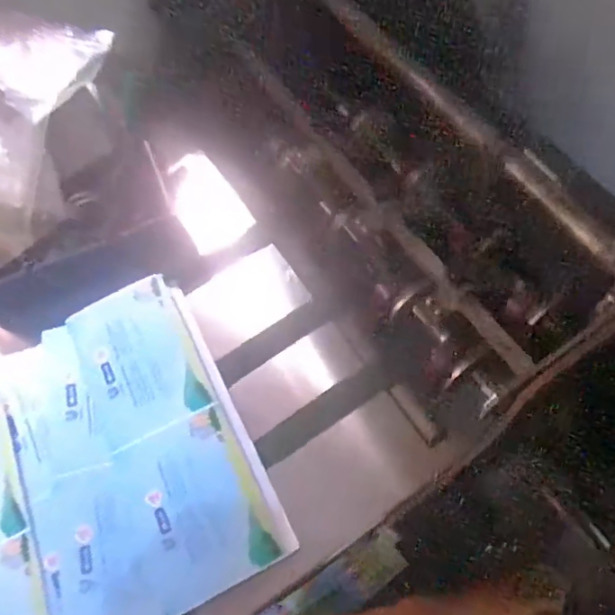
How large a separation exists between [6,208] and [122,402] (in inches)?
8.38

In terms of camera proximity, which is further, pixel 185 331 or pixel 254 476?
pixel 185 331

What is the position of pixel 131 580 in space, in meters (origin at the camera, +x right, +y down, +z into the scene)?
(-0.150, 0.237, 0.451)

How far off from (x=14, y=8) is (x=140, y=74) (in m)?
0.120

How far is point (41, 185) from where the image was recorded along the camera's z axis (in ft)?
1.861

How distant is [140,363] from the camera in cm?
53.3

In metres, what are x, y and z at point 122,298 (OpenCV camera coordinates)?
(-0.185, -0.006, 0.560)

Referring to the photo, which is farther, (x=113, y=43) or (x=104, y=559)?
(x=113, y=43)

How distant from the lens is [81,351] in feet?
1.778

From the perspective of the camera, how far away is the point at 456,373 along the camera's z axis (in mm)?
480

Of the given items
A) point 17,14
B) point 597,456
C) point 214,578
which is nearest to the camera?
point 214,578

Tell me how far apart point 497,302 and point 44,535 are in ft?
1.546

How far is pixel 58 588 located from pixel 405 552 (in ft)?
0.986

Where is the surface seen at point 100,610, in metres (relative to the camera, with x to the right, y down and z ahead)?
(-0.174, 0.259, 0.444)

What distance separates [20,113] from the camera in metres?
0.556

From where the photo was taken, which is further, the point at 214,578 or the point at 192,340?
the point at 192,340

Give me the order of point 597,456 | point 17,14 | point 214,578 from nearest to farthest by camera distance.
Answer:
point 214,578 → point 597,456 → point 17,14

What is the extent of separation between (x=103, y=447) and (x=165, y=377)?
0.085m

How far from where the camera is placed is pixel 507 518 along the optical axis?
483 millimetres

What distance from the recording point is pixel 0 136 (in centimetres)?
55.1

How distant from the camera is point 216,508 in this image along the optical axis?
46.0cm

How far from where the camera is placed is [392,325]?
1.684 feet

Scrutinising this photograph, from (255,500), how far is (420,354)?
8.04 inches
